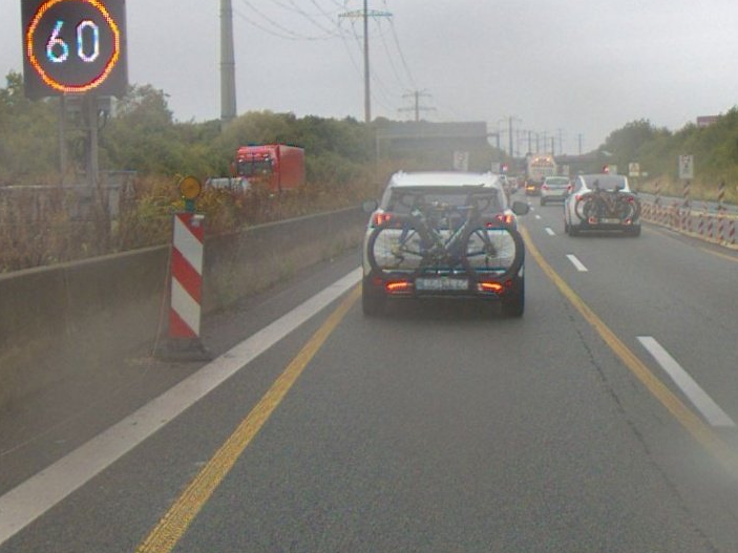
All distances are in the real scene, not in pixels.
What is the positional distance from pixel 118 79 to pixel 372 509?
1161 centimetres

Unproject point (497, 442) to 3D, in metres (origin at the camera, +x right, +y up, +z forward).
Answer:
(0.76, -0.93, 10.07)

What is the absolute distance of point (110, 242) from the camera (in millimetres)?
16951

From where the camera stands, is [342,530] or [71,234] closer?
[342,530]

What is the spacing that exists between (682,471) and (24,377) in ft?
15.6

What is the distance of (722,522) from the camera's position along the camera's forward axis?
755 cm

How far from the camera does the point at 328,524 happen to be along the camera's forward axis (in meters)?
7.60

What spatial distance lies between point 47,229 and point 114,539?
30.3 feet

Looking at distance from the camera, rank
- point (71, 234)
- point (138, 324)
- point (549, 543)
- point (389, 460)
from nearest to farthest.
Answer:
point (549, 543) < point (389, 460) < point (138, 324) < point (71, 234)

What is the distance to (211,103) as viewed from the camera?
14.6 meters

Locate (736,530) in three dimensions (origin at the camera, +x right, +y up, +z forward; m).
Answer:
(1.62, -1.07, 7.46)

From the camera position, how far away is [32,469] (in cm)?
912

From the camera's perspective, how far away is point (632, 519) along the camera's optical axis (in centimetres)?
770

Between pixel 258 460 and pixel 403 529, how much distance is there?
1962 millimetres

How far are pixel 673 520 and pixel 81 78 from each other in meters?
12.4

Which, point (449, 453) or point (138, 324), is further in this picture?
point (138, 324)

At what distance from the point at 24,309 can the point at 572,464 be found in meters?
4.53

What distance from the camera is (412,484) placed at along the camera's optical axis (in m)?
8.63

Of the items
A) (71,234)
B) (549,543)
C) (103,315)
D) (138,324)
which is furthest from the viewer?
(71,234)

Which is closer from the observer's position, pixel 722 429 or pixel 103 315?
pixel 722 429

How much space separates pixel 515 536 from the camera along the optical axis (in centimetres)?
740

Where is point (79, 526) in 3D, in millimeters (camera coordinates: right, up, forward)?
(-1262, -1034, 7591)

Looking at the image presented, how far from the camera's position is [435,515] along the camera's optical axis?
25.7ft
